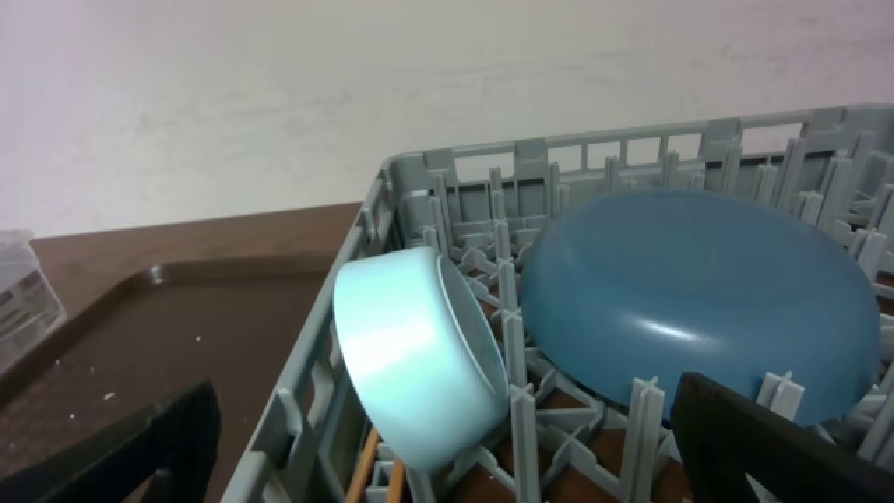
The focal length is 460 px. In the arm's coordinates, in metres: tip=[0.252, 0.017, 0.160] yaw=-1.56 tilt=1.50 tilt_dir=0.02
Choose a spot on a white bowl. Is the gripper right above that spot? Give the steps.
White bowl: pixel (423, 361)
Spot straight below the gripper: below the picture
Gap right in the picture ≈ -0.017 m
Gap up in the picture ≈ 0.078 m
Picture right, in the arm's axes = (cos(yaw), sin(yaw)) = (cos(-1.56), sin(-1.56)) = (0.011, -1.000)
Picture up, in the arm's axes = (-sin(yaw), cos(yaw)) = (1.000, 0.011)
Move = gap right · picture right + gap up · picture up = -0.017 · (0.011, -1.000) + 0.078 · (1.000, 0.011) = (0.078, 0.018) m
Target = tip + move = (0.252, 0.017) + (0.078, 0.018) = (0.330, 0.035) m
Length of the move = √(0.078² + 0.018²) = 0.080 m
Lined up (within 0.02 m)? 0.080 ≥ 0.02, so no
